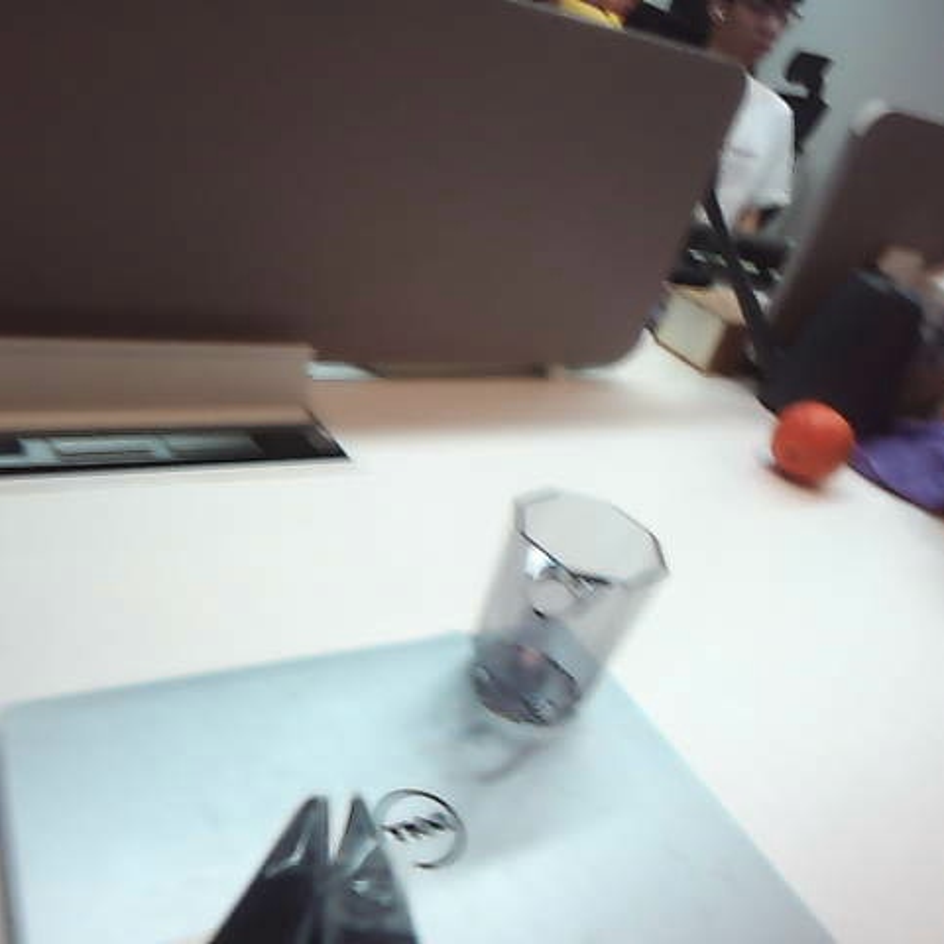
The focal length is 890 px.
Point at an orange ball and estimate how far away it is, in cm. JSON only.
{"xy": [811, 447], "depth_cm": 86.6}
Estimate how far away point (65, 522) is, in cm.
55.9
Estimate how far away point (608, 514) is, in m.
0.481
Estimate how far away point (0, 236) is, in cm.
61.3
